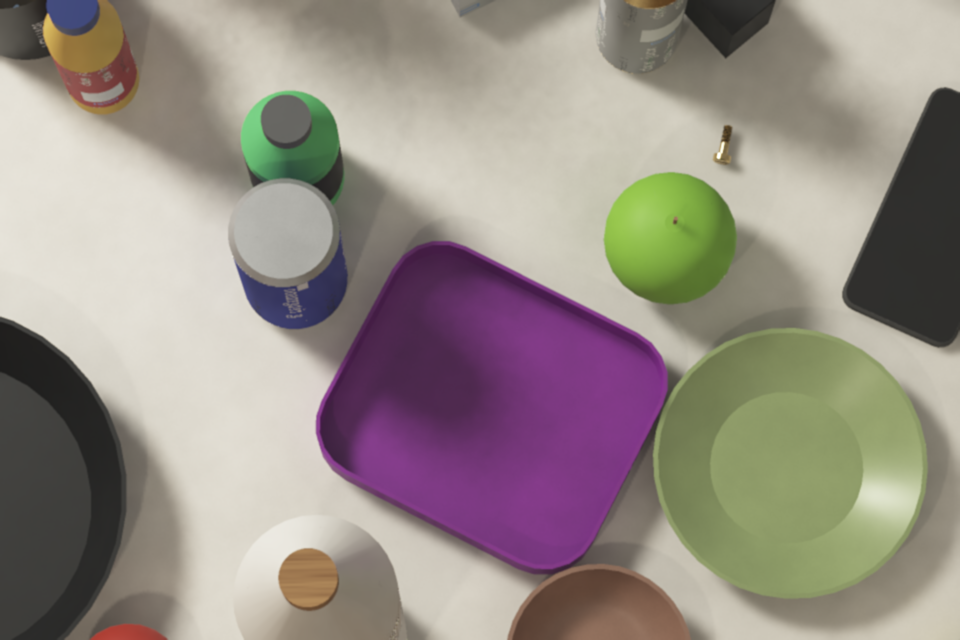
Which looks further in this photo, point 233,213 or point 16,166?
point 16,166

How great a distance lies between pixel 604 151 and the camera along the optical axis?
1776mm

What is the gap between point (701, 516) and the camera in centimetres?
171.2

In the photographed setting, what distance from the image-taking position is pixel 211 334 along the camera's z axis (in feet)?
5.734

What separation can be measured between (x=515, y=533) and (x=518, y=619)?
0.201ft

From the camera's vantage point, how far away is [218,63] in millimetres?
1787

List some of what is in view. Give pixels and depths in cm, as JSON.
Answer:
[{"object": "bottle", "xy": [293, 142], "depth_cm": 164.7}, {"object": "can", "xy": [289, 253], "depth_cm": 163.4}]

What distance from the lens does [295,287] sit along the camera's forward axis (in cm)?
163.8

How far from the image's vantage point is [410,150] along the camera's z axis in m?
1.775

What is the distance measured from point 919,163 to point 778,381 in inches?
6.64

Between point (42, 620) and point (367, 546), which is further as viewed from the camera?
point (42, 620)

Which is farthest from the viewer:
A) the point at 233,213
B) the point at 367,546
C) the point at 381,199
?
the point at 381,199

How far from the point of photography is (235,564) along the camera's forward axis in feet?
5.629

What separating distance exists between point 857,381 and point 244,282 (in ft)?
1.260

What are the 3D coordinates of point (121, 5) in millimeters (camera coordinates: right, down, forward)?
(-231, -203, 1796)

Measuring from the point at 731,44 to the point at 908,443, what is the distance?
0.905 ft

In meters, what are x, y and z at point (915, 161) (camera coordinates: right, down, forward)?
(0.276, -0.100, 1.767)

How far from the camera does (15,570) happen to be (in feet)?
5.610
